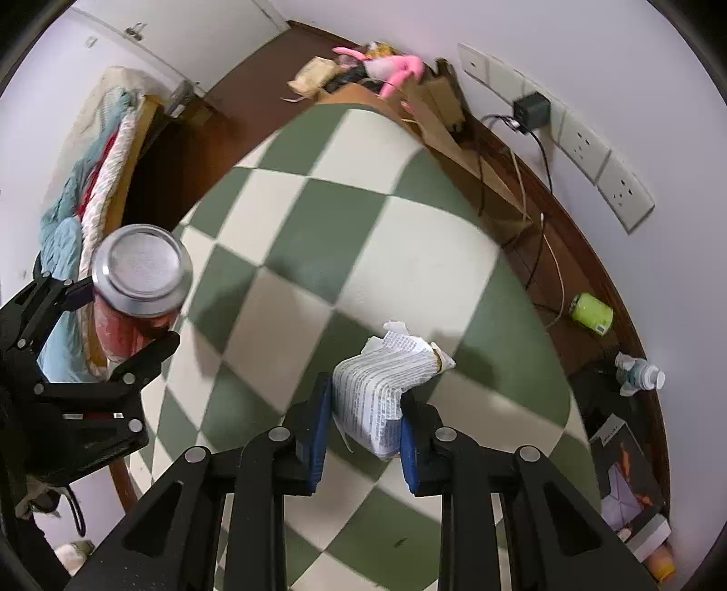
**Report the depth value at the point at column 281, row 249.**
18.9cm

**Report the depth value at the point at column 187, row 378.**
21.4cm

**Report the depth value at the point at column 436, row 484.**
6.0cm

